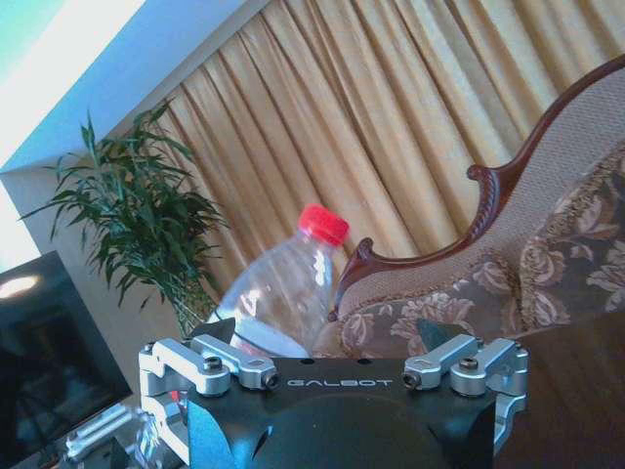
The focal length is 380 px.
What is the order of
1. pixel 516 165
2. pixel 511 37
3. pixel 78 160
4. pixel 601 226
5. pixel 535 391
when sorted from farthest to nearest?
pixel 78 160 > pixel 511 37 > pixel 516 165 > pixel 601 226 > pixel 535 391

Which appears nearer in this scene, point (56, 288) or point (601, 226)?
point (601, 226)

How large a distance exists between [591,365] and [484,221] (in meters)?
1.286

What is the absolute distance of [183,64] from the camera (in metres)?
2.381

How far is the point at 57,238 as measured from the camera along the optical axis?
2.476m

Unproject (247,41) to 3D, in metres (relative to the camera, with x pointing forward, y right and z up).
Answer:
(2.351, -0.379, 1.211)

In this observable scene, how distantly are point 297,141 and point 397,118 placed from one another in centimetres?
62.6

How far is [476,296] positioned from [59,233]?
2.533 m

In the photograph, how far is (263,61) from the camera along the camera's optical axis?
7.690 ft

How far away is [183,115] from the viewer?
8.686ft

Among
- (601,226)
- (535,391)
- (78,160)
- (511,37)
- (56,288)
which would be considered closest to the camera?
(535,391)

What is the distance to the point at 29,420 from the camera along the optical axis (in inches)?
78.72

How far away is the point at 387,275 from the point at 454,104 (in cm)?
97.8

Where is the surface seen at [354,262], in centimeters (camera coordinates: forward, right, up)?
(181.0, 21.8, -12.0)

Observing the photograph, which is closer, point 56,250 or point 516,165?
point 516,165

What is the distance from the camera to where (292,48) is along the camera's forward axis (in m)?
2.251

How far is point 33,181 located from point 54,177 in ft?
0.449

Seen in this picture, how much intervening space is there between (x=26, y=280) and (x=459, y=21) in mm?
2706

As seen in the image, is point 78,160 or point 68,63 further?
point 78,160

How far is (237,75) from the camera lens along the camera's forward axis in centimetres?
242.8

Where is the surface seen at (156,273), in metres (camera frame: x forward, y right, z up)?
(2.055, -0.820, -0.195)

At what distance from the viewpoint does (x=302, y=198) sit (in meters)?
2.423

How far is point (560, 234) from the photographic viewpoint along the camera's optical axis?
3.983 feet
